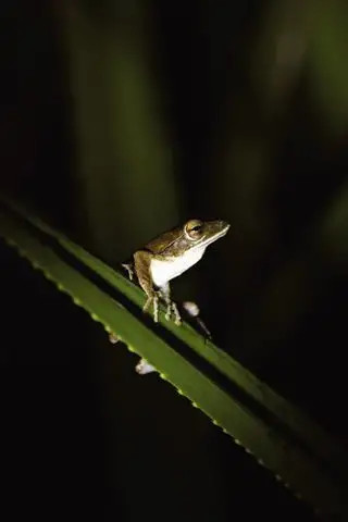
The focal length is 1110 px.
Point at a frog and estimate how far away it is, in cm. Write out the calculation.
Location: (172, 261)
Edge pixels: (143, 310), (212, 220)
Size in the image = sqrt((212 - 143)**2 + (310 - 220)**2) = 113 px
Physical size ~ 4.4 cm
Depth = focal length * physical size / size in the image = 1110 * 4.4 / 113 = 43.2 cm
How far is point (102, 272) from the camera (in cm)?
30.4
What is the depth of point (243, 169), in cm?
50.5
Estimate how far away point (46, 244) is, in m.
0.304
